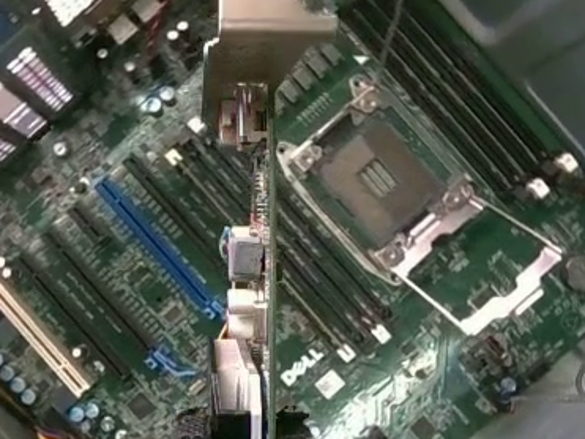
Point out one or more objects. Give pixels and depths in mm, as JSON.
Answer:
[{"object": "gpu", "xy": [243, 341], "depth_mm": 160}]

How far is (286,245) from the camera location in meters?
0.347

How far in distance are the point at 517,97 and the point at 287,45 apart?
0.269 metres

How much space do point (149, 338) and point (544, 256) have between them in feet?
0.671

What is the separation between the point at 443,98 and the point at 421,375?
0.501ft

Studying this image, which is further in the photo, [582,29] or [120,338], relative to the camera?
[120,338]

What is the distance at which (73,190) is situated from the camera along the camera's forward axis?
1.093 ft

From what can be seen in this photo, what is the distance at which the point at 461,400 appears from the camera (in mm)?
355

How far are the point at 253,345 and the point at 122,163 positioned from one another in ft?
0.686

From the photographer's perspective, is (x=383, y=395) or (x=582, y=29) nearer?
(x=582, y=29)

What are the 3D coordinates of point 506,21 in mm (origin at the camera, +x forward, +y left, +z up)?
(339, -108, 101)

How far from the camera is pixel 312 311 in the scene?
1.131 ft

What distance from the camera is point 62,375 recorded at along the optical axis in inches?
12.38

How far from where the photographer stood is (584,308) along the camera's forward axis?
36.7cm

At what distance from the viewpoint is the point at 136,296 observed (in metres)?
0.336

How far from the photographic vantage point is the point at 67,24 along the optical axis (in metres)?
0.300

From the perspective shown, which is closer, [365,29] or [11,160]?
[11,160]

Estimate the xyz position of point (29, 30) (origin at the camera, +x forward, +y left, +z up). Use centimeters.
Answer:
(23.6, 10.3, 7.5)
